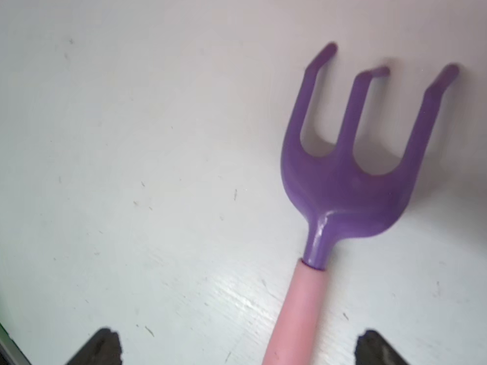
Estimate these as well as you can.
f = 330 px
The approach depth from the fingertips to the purple fork at <350, 203> is about 7 centimeters.
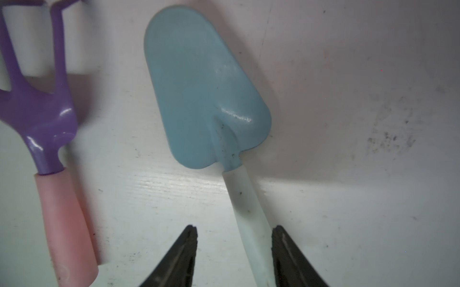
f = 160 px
The approach depth from the fingertips to the trowel at <216, 117> is about 4 centimeters.
